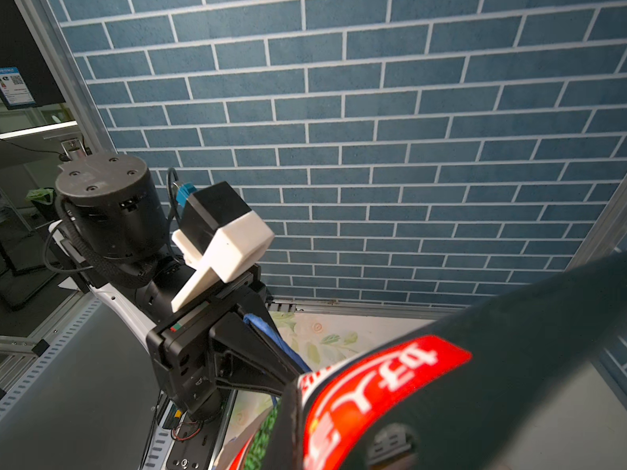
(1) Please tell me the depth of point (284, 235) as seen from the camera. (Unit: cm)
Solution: ~64.3 centimeters
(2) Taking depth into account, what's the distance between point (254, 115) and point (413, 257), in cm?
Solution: ~45.5 centimeters
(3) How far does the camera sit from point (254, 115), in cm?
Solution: ~49.8 centimeters
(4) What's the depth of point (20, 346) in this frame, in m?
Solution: ~0.586 meters
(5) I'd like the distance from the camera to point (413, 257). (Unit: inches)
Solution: ~25.4 inches
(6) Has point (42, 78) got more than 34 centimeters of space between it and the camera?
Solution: Yes
